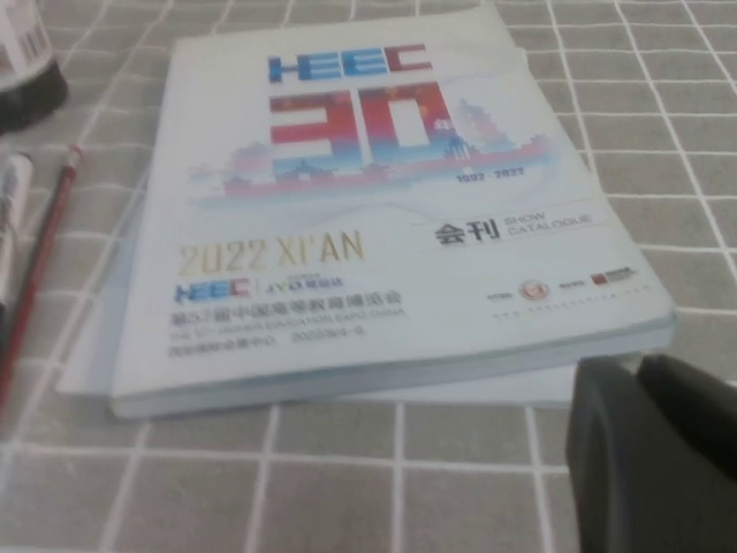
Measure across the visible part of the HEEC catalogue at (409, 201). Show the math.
Physical span ≈ 21.3 cm
Opposite edges: (138, 229), (597, 182)
Span in the image = √((597 - 138)² + (229 - 182)²) = 461 px
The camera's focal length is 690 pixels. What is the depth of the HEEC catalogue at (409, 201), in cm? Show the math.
Depth = focal length × physical span / span in the image = 690 × 21.3 / 461 = 31.9 cm
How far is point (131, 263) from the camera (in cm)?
33.0
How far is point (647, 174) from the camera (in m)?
0.359
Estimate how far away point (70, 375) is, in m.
0.283
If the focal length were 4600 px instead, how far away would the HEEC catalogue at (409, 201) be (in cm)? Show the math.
Depth = focal length × physical span / span in the image = 4600 × 21.3 / 461 = 212.5 cm
